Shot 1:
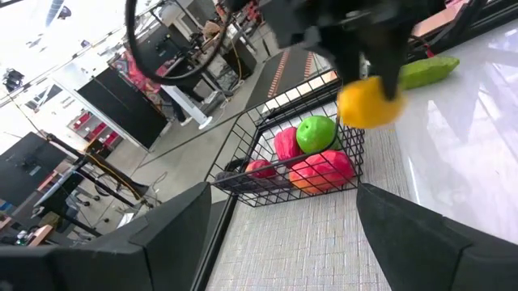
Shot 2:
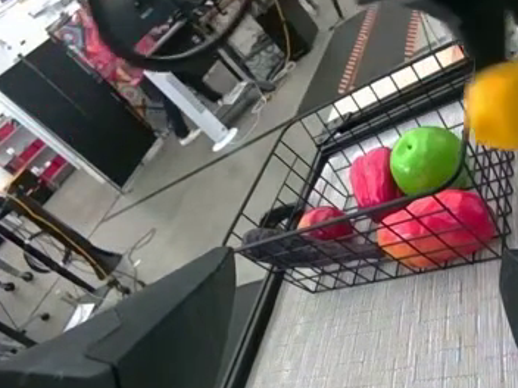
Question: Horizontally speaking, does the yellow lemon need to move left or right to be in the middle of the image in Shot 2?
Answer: left

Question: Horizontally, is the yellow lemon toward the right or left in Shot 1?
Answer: right

